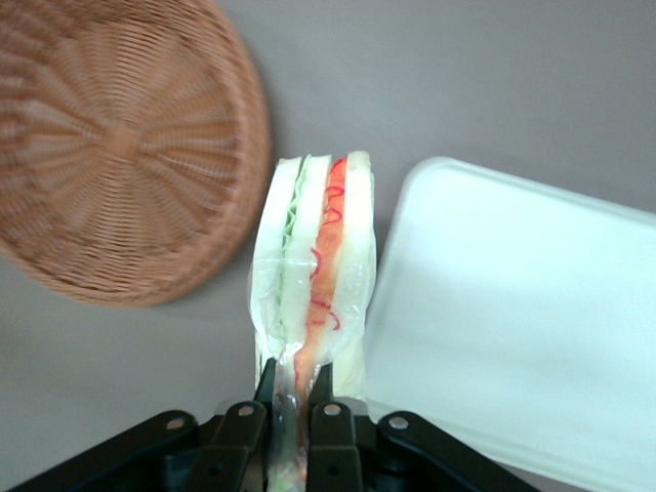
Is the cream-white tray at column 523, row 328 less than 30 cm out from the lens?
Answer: No.
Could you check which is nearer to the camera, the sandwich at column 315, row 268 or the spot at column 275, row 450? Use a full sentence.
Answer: Of the sandwich at column 315, row 268 and the spot at column 275, row 450, the lower depth value goes to the spot at column 275, row 450.
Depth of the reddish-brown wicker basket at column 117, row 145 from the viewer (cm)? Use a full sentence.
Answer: Seen from the camera, the reddish-brown wicker basket at column 117, row 145 lies at a depth of 37.6 cm.
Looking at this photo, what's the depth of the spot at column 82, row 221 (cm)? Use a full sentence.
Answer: From the lens, the spot at column 82, row 221 is about 39.0 cm away.
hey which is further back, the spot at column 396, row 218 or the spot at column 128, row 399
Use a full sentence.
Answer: Checking the spot at column 396, row 218 against the spot at column 128, row 399, the farther from the camera turns out to be the spot at column 128, row 399.
